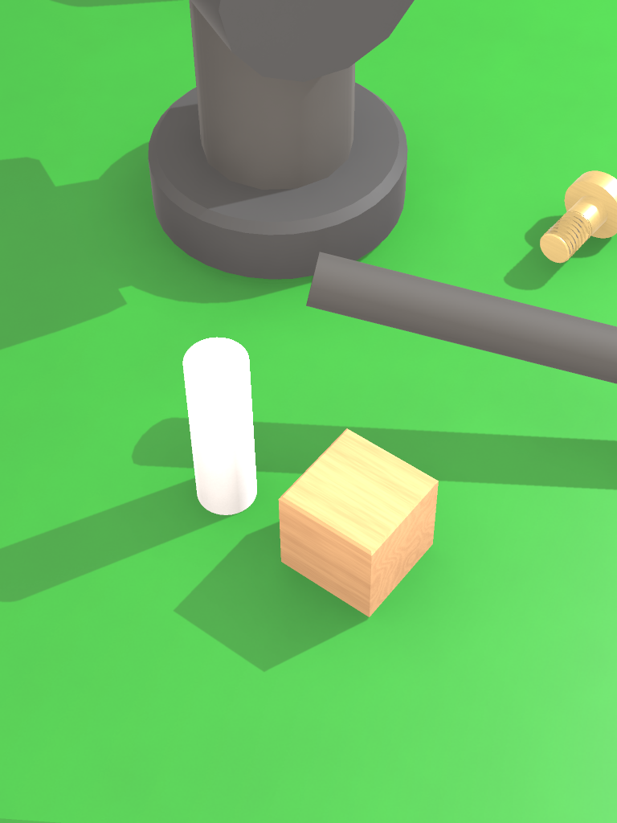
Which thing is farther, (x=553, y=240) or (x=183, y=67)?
(x=183, y=67)

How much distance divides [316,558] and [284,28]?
0.205m

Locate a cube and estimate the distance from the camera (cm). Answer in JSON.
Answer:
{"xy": [357, 521], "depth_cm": 53.8}

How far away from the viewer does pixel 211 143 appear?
0.666m

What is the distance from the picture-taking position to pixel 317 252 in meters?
0.665

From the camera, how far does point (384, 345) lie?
65.2cm

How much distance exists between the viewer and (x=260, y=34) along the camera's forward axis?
0.577 meters

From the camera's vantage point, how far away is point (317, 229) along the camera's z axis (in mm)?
655

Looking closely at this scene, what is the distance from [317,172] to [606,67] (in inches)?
7.94

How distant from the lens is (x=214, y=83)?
0.636 metres

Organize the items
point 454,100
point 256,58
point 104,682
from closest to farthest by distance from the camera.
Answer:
1. point 104,682
2. point 256,58
3. point 454,100

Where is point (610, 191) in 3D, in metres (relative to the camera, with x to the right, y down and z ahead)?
(0.136, -0.099, 0.672)

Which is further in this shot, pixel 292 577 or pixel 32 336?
pixel 32 336

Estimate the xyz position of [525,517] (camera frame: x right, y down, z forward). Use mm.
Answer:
(86, 42, 591)

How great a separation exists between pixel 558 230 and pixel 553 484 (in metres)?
0.128

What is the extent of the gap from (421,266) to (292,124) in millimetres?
93

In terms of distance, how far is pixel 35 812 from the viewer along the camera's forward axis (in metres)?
0.512

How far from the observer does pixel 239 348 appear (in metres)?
0.545
